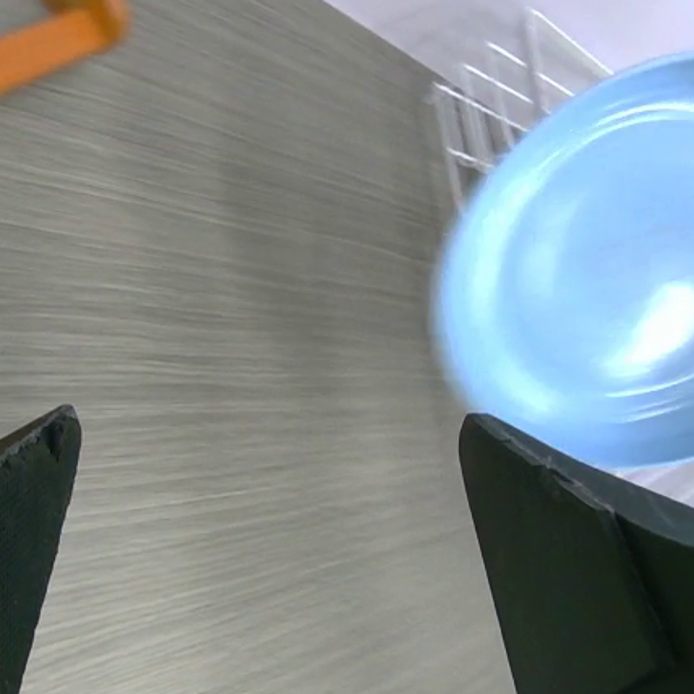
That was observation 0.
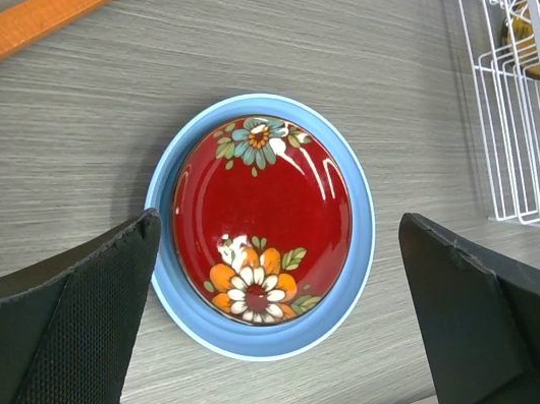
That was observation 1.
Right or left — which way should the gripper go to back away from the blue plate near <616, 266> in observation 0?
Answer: left
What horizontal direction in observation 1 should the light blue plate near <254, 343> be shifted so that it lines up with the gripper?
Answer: right
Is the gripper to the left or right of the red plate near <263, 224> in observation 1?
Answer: right
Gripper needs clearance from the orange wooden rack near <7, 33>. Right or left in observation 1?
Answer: right
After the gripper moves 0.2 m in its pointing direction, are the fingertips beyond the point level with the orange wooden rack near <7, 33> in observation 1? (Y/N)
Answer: Y
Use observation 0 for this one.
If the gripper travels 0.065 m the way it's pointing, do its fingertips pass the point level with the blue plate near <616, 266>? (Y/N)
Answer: N
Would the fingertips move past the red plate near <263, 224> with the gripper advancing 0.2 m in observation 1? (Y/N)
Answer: Y
